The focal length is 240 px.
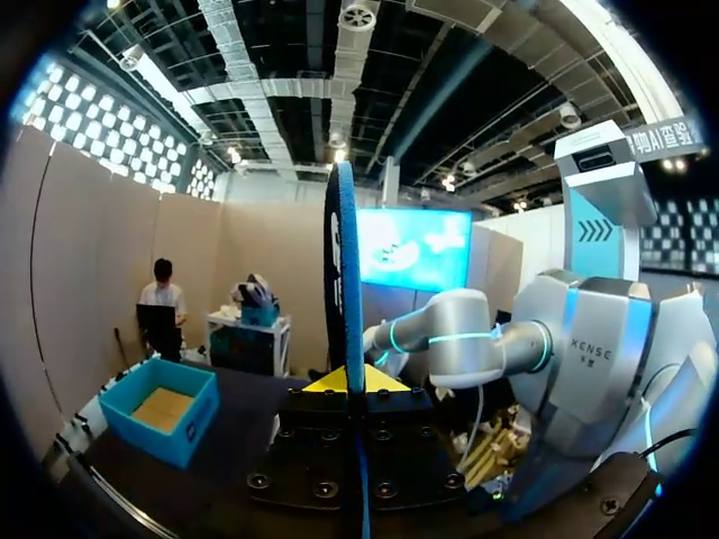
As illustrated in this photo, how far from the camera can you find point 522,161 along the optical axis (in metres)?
4.245

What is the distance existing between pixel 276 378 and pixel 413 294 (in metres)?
1.508

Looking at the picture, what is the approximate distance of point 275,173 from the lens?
6.449 m

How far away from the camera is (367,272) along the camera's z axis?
2079mm

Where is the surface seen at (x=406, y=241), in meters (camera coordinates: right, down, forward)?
(0.386, -0.264, 1.865)

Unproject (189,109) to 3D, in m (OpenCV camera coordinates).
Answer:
(-3.650, -3.588, 3.198)

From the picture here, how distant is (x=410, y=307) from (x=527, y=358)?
71.28 inches

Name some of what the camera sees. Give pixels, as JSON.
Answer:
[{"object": "insole", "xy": [340, 281]}]

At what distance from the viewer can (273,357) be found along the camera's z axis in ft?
6.473

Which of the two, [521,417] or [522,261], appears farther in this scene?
[522,261]

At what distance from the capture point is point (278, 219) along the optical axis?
8.017 ft

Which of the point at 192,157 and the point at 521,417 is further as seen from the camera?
the point at 192,157

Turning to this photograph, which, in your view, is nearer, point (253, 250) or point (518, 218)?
point (253, 250)

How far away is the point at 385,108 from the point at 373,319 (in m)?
4.484

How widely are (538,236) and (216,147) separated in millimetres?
7741

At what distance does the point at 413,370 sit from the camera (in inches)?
85.84

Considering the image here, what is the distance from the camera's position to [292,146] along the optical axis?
5.648 m

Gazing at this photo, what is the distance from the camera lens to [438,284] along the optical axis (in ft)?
5.792
